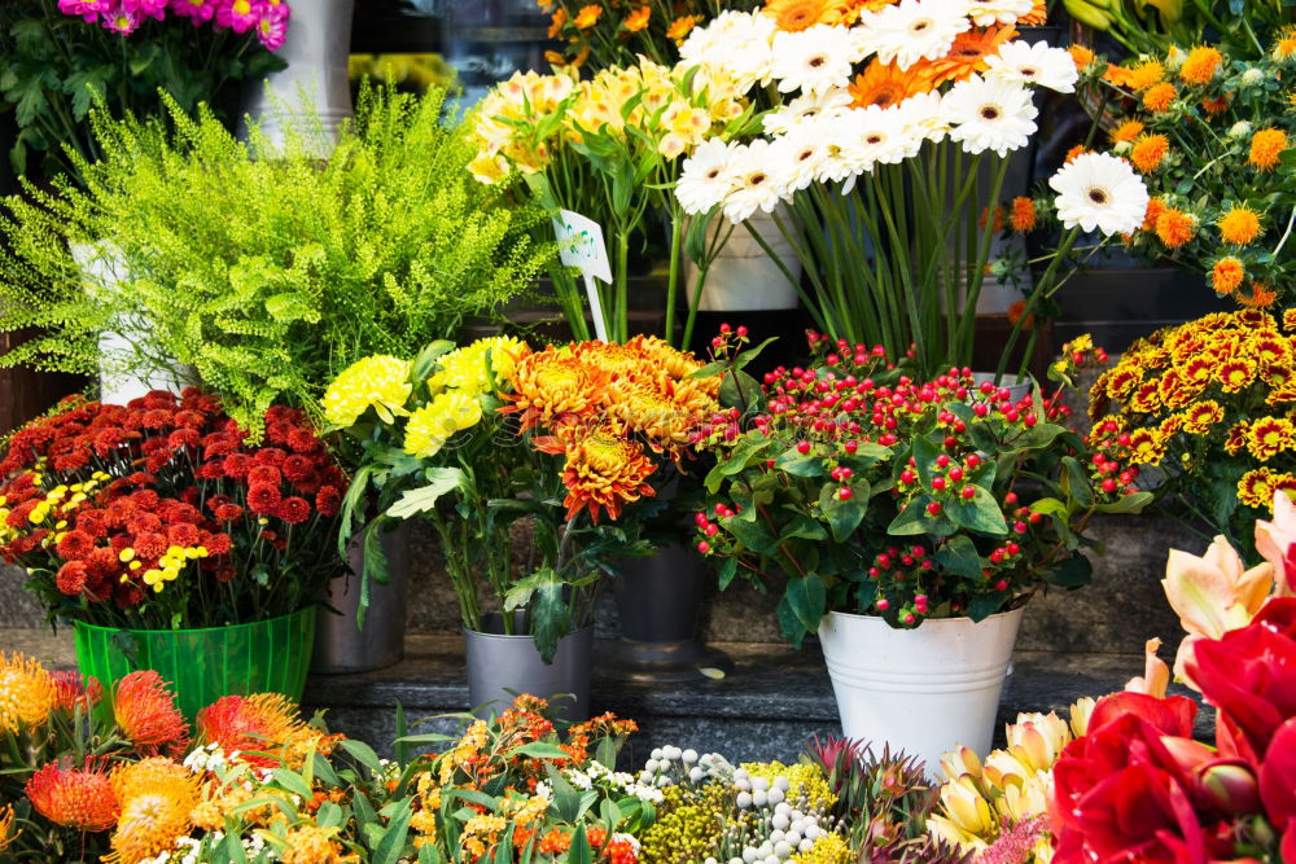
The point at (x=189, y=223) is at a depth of 2.28 metres.
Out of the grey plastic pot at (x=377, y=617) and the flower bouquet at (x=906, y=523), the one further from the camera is the grey plastic pot.
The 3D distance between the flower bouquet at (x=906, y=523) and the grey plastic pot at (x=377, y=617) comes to 0.80 metres.
